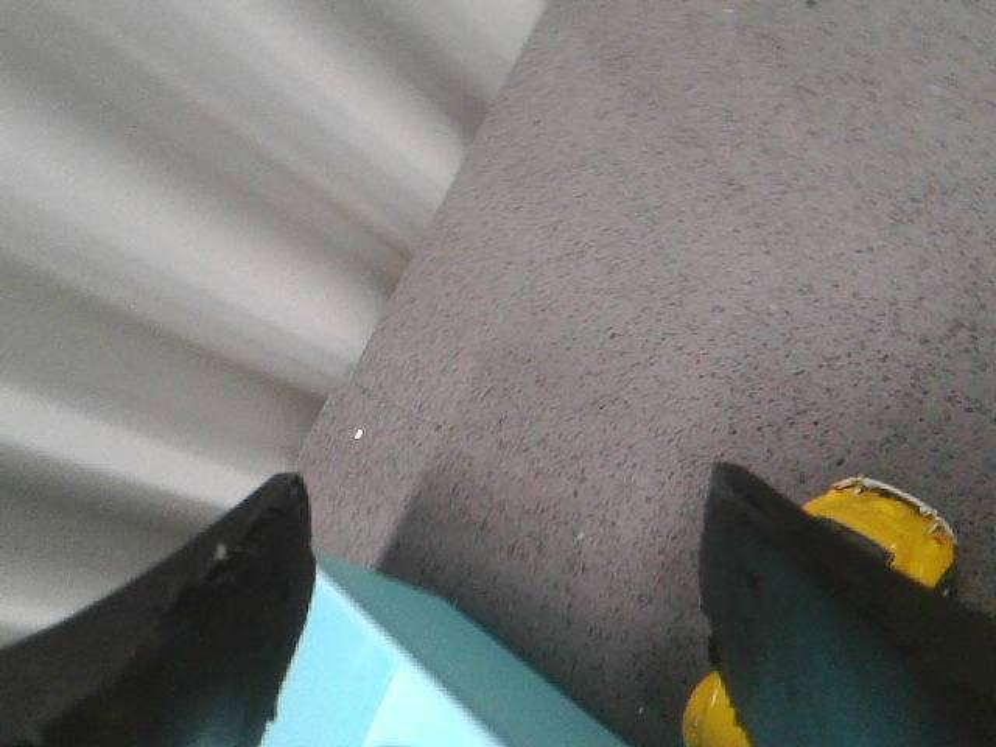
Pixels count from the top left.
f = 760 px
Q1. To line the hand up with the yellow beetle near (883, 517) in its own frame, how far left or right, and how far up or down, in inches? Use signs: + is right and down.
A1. [+4.7, +2.5]

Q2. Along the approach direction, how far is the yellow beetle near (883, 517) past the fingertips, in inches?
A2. 4.1

